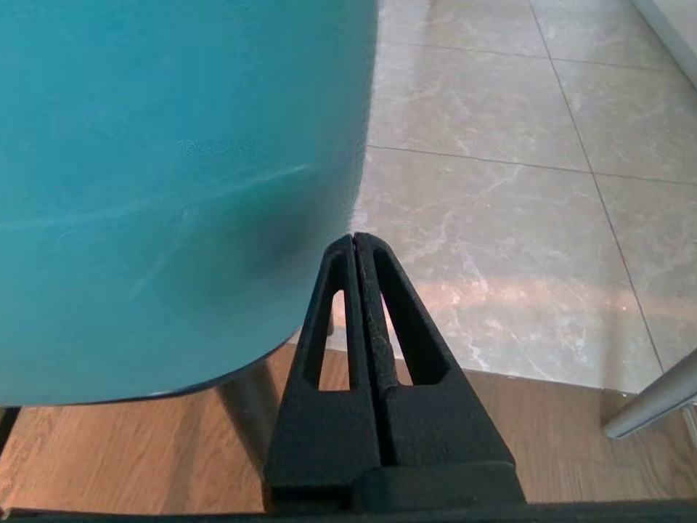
> In this picture, how far from the camera is point (438, 83) (cm)?
137.6 centimeters
> Need the closer of point (598, 378) and point (62, 495) to the camera.
point (62, 495)
> How long would a straight line from point (98, 437) to point (420, 89) be (cm)?
117.2 centimeters
> Under 120 centimeters from the camera, point (587, 34)? (Y/N)
N
> Which one is more distant from the lens: point (420, 89) or point (98, 437)?
point (420, 89)
